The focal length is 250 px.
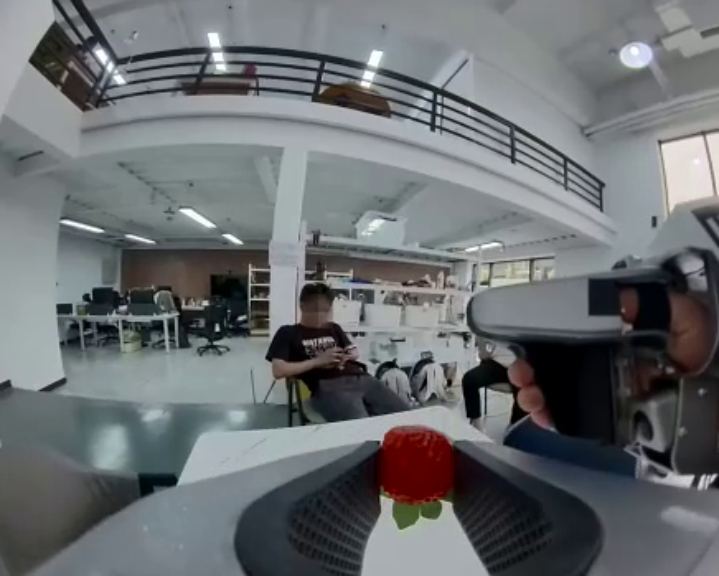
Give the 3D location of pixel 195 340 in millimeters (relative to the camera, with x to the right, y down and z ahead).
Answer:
(-3946, 1126, 5612)

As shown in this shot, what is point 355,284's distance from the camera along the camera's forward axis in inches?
95.63

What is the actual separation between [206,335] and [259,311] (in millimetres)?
2045

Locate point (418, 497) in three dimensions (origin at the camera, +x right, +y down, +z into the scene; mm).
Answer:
(21, 91, 84)

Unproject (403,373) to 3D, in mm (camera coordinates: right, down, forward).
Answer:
(390, 804, 2216)

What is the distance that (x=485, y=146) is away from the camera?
9.341ft

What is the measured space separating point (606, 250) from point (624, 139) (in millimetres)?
2465

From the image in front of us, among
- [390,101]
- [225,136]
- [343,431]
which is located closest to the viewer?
[343,431]

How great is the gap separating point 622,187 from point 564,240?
5.424 feet

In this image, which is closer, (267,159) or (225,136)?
(225,136)

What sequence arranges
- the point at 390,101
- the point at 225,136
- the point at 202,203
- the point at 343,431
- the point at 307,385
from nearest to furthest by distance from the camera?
the point at 343,431 → the point at 307,385 → the point at 225,136 → the point at 390,101 → the point at 202,203

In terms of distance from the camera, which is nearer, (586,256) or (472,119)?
(472,119)

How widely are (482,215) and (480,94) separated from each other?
1980mm

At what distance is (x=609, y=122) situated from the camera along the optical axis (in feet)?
9.60

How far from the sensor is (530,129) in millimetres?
3238

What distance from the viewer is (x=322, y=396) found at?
48.20 inches

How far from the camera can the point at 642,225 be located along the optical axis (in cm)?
268.7

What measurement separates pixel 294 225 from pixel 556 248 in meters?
5.38

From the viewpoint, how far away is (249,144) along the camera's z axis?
213.5 centimetres

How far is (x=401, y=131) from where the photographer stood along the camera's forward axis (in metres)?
2.29

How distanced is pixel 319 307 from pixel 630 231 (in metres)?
5.48

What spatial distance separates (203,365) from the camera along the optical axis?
12.910ft

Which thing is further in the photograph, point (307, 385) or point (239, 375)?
point (239, 375)
